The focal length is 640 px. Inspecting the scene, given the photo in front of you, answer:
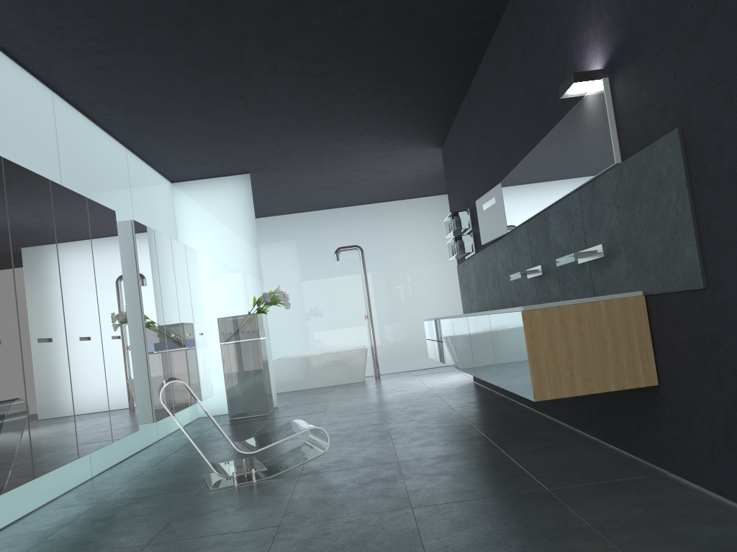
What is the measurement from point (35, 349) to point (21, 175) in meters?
1.27

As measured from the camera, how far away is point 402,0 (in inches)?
213

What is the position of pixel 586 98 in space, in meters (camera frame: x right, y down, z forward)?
(1.42, -1.25, 4.14)

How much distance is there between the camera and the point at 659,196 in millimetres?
3401

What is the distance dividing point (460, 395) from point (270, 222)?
7067 millimetres

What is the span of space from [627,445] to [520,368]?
108 centimetres

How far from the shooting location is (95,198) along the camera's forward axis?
7.00 metres

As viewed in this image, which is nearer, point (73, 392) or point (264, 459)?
point (73, 392)

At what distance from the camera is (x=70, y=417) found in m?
4.90

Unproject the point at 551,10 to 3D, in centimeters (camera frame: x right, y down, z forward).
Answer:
(134, -205, 467)

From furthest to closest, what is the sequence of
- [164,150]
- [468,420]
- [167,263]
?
[164,150]
[167,263]
[468,420]

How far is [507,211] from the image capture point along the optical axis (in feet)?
21.4

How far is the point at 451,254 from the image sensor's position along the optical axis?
9251 mm

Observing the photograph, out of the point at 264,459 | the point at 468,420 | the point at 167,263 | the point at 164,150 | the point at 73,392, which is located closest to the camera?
the point at 73,392

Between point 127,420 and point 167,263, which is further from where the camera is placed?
point 167,263

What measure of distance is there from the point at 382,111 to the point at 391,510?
568 cm

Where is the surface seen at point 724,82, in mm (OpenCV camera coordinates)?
(1534, -896, 2751)

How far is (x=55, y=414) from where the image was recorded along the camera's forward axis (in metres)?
4.67

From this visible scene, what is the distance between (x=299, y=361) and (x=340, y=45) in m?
7.70

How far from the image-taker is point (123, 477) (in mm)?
5865

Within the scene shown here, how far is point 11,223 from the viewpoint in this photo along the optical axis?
4.40m

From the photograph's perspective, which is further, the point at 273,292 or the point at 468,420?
the point at 273,292

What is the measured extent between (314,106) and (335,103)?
25cm
